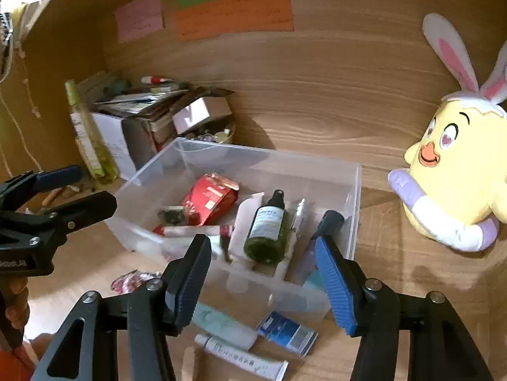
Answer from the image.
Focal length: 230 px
Prompt: The yellow chick plush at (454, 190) gets reached by a sideways scan starting at the image centre if the scan goes which way, right or left?
Response: right

Prompt: After swapping the dark green bottle at (266, 239) with the yellow chick plush, is the yellow chick plush on the right or left side of the dark green bottle at (266, 239), as seen by the camera?
Response: left

